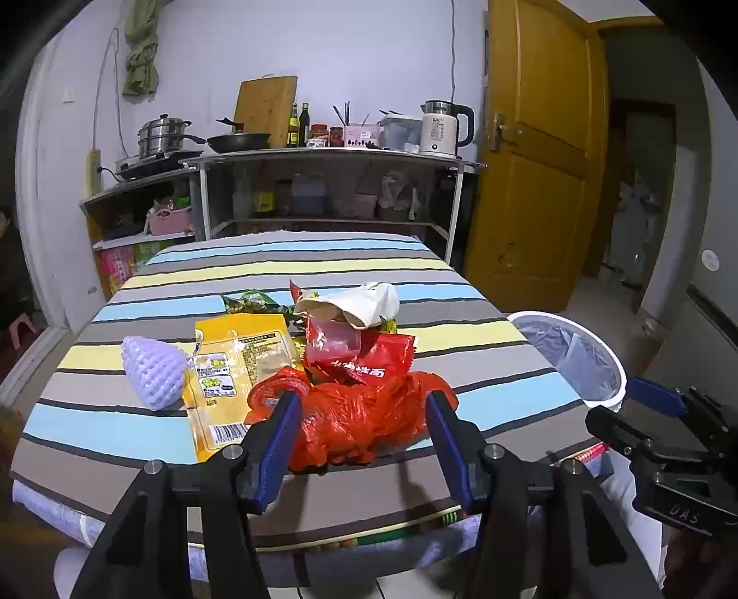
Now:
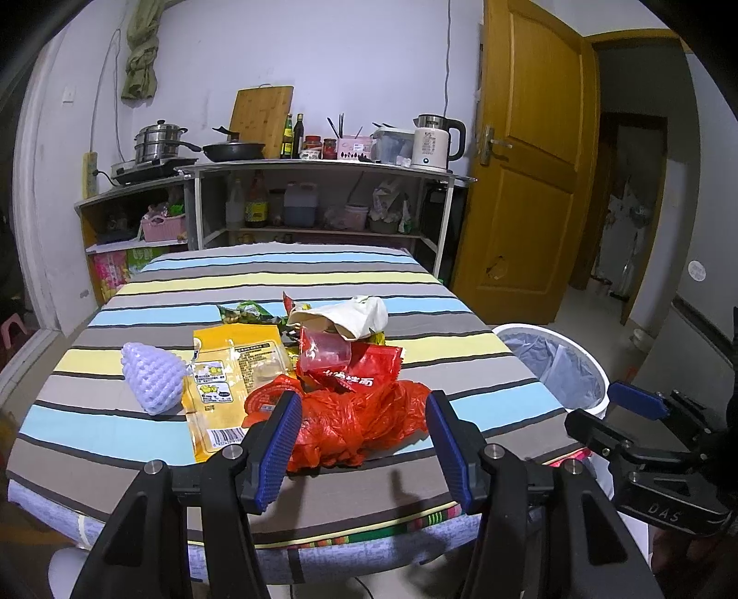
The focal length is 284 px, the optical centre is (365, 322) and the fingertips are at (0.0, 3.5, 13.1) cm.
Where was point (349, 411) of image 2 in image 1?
[358, 405]
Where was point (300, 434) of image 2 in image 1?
[306, 431]
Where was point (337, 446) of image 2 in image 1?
[345, 443]
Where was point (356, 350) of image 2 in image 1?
[366, 339]
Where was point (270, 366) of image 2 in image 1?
[276, 357]
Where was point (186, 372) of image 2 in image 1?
[187, 366]
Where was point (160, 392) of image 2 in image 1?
[161, 387]
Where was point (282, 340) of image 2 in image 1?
[289, 330]
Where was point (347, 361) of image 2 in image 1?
[356, 350]
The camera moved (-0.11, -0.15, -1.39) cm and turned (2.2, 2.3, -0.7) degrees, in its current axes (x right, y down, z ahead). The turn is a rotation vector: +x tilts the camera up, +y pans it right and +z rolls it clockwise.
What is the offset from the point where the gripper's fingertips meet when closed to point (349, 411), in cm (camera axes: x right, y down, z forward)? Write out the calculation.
In image 1: (358, 405)
Lens distortion: small
Without the rotation = (358, 405) rotated by (-2.2, -2.3, 0.7) degrees = (345, 417)
Parallax in y = 417 - 411 = 6 px, too small to triangulate
Depth by eye: about 16.7 cm
Right of the camera: about -1.0 cm
Down from the camera: about 5.4 cm
Offset = (right, down, depth) - fingertips = (-1.0, 5.4, 16.7) - (0.0, 3.5, 13.1) = (-1.0, 1.9, 3.6) cm
If I closed now, would that point be between the fingertips? no
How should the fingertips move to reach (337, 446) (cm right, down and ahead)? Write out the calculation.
In image 1: (345, 443)
Lens distortion: too large to triangulate
Depth by eye: about 16.2 cm
Right of the camera: about -1.7 cm
Down from the camera: about 7.6 cm
Offset = (right, down, depth) - fingertips = (-1.7, 7.6, 16.2) - (0.0, 3.5, 13.1) = (-1.7, 4.1, 3.1) cm
If I closed now, would that point be between the fingertips? no
